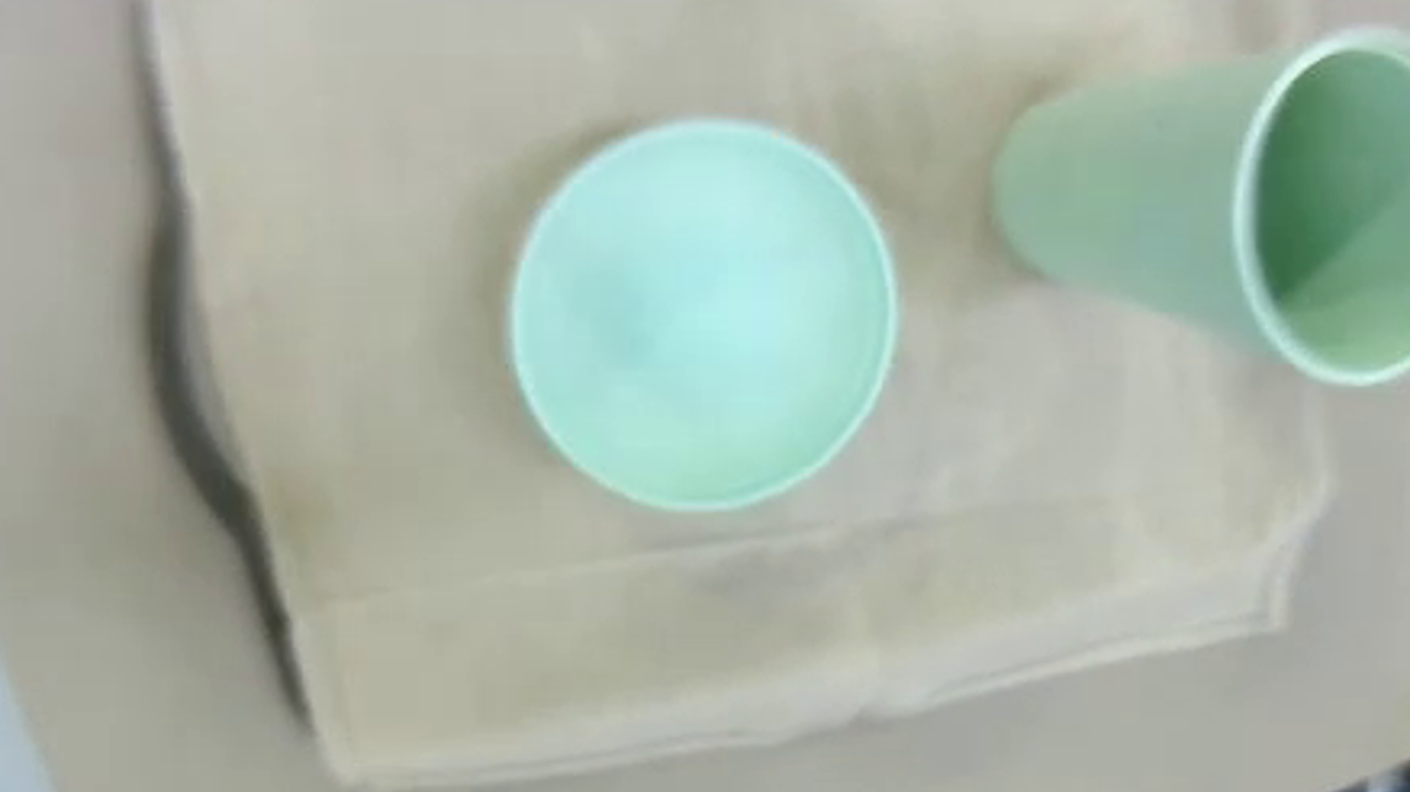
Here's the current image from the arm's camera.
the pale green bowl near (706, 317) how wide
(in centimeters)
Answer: 12.4 centimeters.
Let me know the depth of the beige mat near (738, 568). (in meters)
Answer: 0.426 meters.
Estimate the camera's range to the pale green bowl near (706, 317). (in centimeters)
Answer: 37.1 centimeters.
